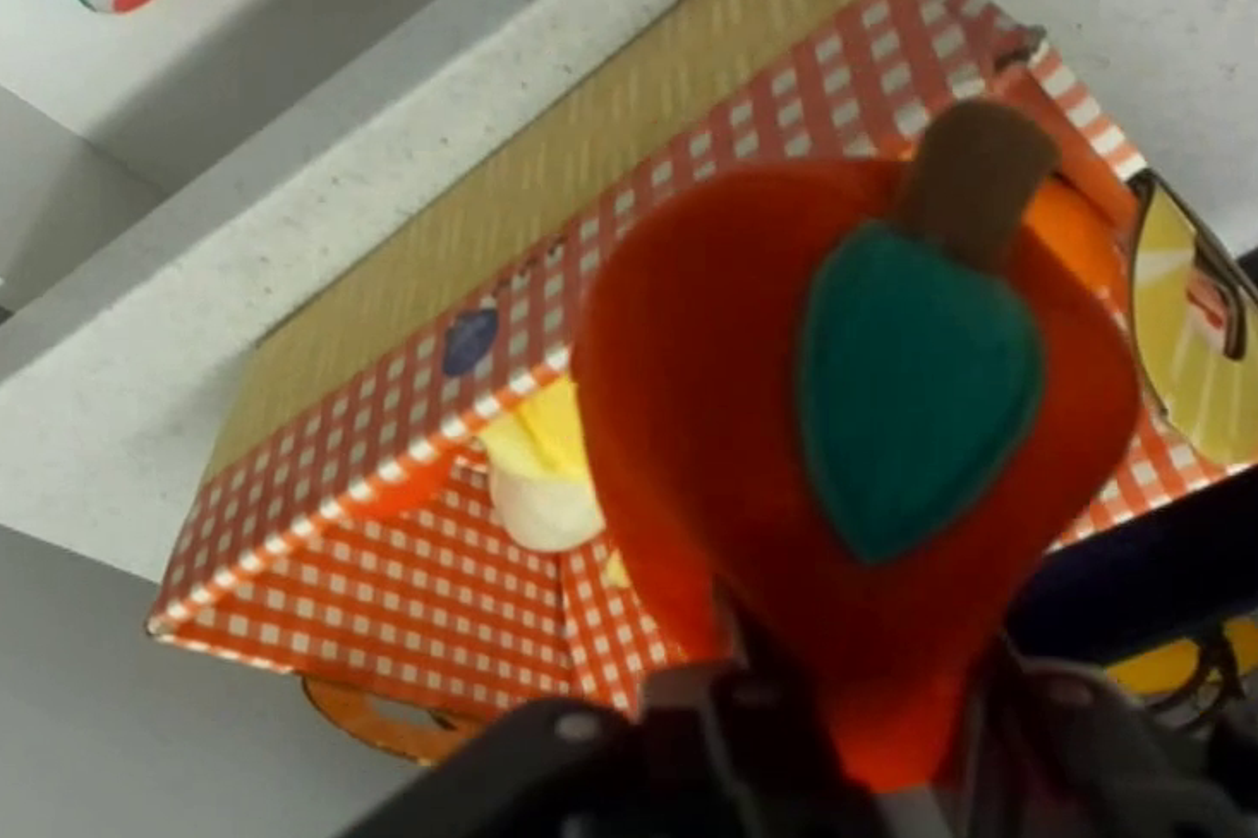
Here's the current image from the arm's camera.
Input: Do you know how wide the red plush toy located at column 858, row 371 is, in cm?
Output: 6.7 cm.
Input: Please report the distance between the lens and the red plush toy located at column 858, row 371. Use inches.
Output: 5.5 in.
